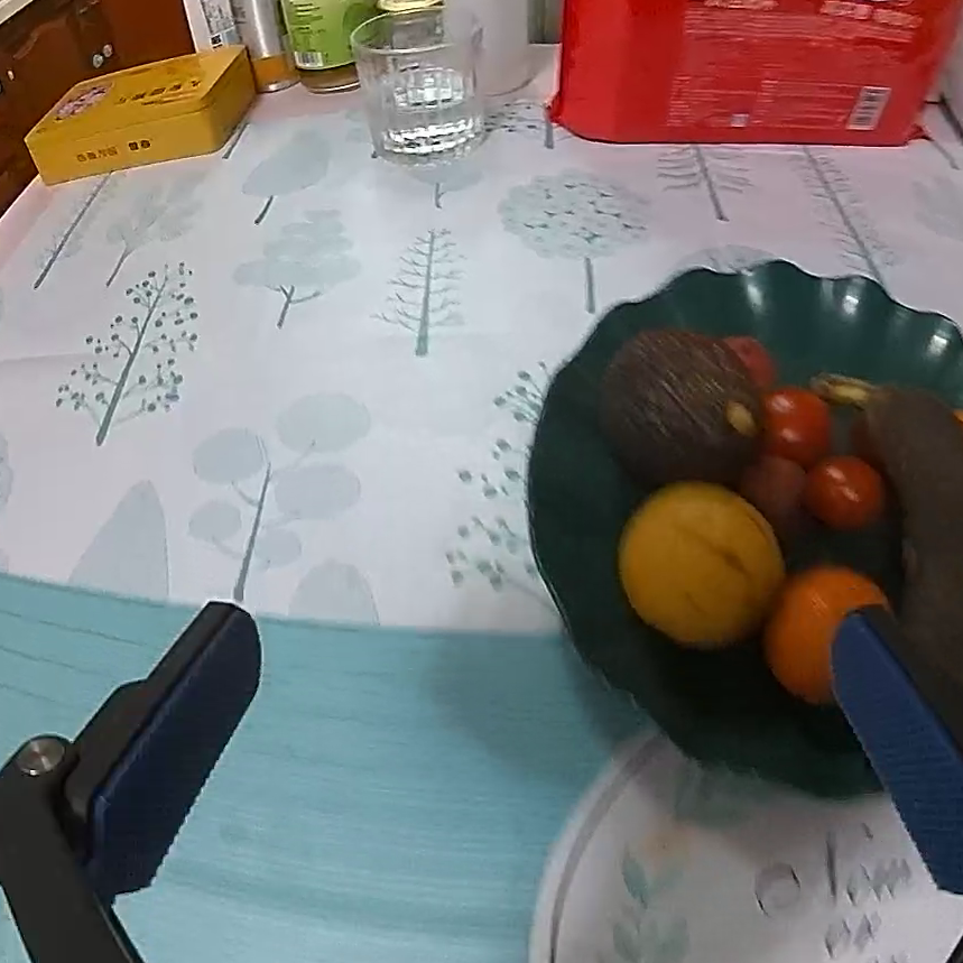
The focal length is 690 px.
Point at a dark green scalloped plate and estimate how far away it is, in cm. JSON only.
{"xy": [834, 320], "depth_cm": 30.9}
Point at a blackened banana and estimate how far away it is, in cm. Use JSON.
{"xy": [935, 521], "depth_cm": 20.2}
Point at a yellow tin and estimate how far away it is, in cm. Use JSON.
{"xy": [145, 114], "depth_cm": 41.3}
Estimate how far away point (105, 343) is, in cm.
33.0
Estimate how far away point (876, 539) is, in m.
0.250
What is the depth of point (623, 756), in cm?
21.1
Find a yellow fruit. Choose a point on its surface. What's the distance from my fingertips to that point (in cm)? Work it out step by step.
Where the fingertips would meet: at (535, 596), depth ≈ 13.1 cm
Yellow fruit: at (700, 566), depth ≈ 19.8 cm
Forward = object depth - fingertip depth = 19.8 - 13.1 = 6.7 cm
Right of the fingertips ≈ 4.9 cm
Down from the fingertips ≈ 1.0 cm
Distance = √(forward² + right² + down²) = √(6.7² + 4.9² + 1.0²) = 8.4 cm
